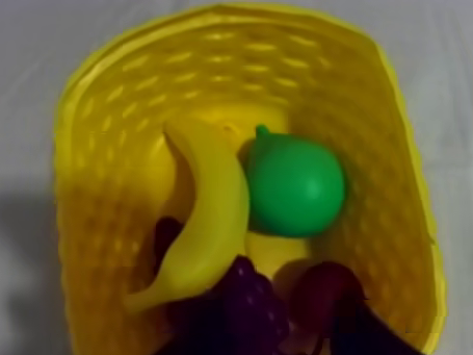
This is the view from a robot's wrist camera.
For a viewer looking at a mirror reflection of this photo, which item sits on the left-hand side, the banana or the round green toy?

the round green toy

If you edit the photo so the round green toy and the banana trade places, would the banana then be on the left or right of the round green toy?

right

